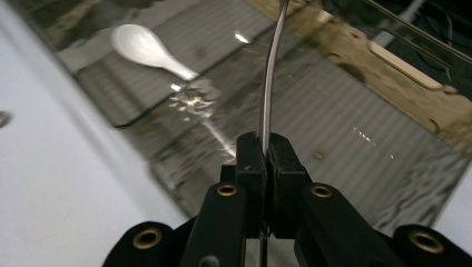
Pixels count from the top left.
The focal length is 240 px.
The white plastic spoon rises 2.2 cm from the table.
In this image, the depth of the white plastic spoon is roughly 27.6 cm.
